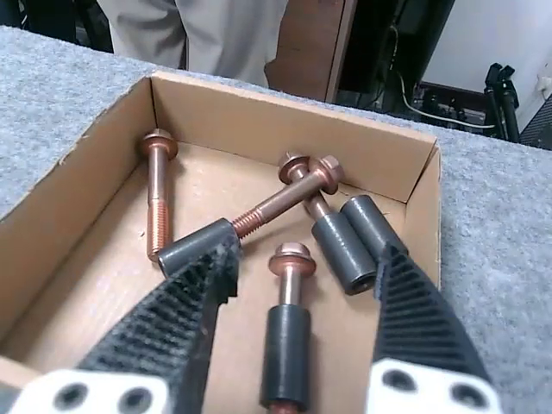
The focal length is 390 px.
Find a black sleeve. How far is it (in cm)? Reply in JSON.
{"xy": [287, 336], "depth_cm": 14.7}
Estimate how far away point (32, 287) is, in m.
0.163
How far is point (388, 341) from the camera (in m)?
0.097
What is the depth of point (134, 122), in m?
0.207
